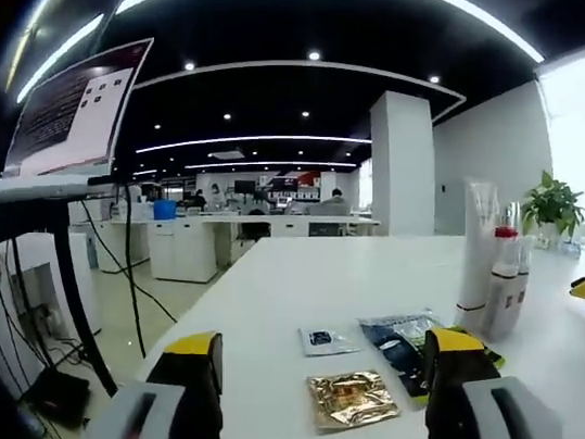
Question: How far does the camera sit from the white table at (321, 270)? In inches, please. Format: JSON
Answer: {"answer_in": 20}

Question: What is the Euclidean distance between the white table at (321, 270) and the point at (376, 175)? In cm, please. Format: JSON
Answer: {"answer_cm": 281}

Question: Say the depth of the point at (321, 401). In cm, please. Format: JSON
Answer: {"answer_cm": 13}

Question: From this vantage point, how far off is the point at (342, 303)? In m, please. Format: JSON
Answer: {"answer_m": 0.32}

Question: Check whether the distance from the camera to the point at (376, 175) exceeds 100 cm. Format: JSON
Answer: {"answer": true}

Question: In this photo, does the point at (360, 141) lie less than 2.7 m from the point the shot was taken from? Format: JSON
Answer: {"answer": false}

